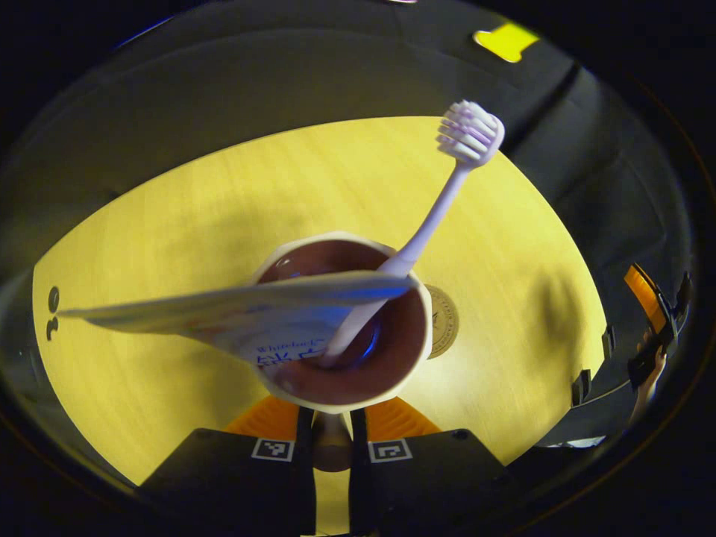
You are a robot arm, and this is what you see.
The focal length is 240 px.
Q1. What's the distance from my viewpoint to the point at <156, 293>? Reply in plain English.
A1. Roughly 0.201 m.

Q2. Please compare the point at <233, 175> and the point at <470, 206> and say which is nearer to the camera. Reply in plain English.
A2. It looks like the point at <233, 175> is nearer.

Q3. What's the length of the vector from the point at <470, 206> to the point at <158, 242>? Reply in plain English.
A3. I get 0.448 m.

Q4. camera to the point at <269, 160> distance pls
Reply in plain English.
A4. Approximately 0.295 m.

